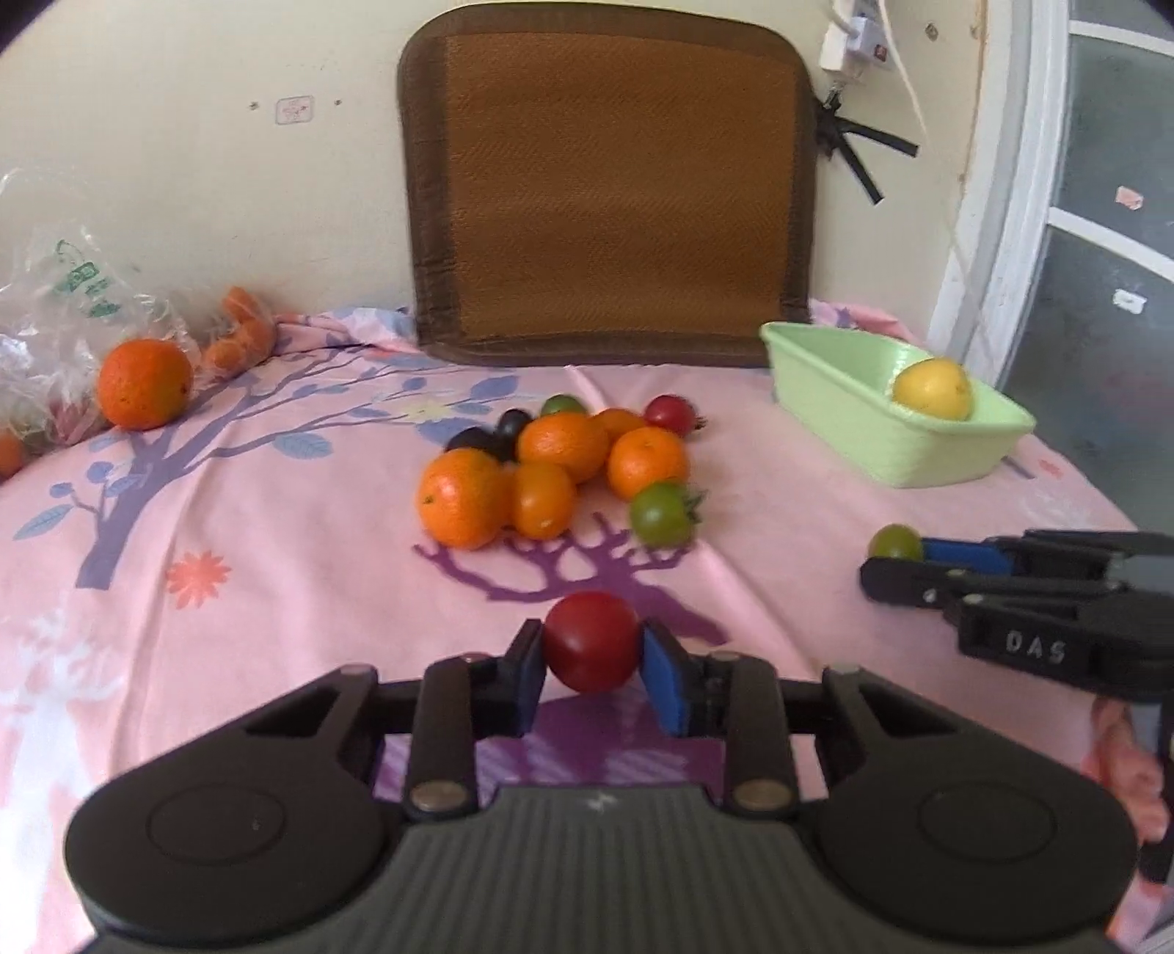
Prompt: check: width of the large orange seen at <462, 494> < 16 millimetres? Yes or no?
Response: No.

Prompt: Depth to the small red tomato seen at <588, 630>, please. Tell me briefly.
Response: Somewhere near 140 millimetres.

